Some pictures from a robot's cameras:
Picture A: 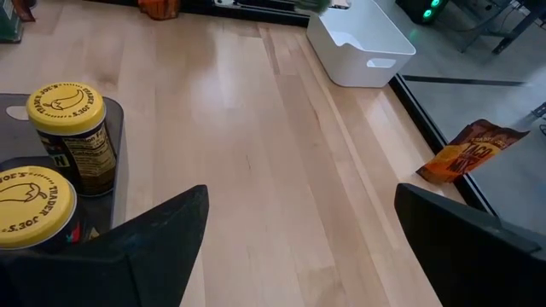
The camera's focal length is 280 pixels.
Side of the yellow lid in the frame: left.
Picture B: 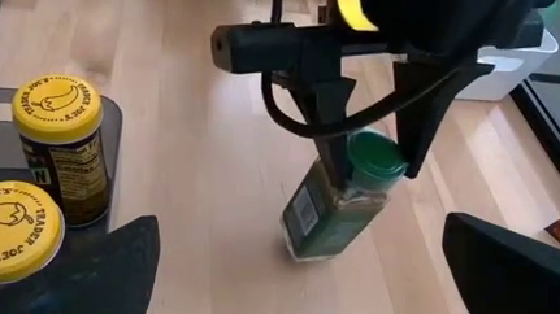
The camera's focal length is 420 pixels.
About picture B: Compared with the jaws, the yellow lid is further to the left in the image.
